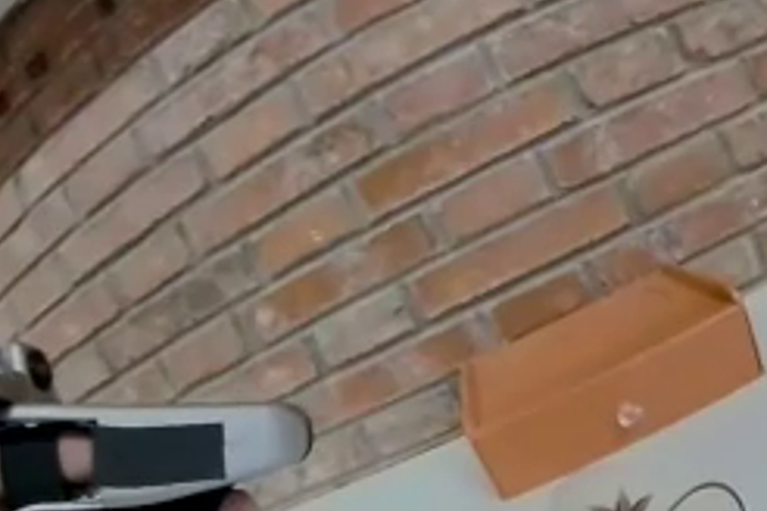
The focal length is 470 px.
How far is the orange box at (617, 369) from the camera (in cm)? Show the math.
Actual size ≈ 24.0 cm
Opposite edges: (468, 442), (743, 309)
Size in pixels = √((743 - 468)² + (442 - 309)²) = 305 px
Distance from the camera = focal length × actual size / size in pixels = 470 × 24.0 / 305 = 37.0 cm
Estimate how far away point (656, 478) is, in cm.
31.8
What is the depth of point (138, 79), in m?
0.424
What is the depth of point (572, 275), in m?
0.474
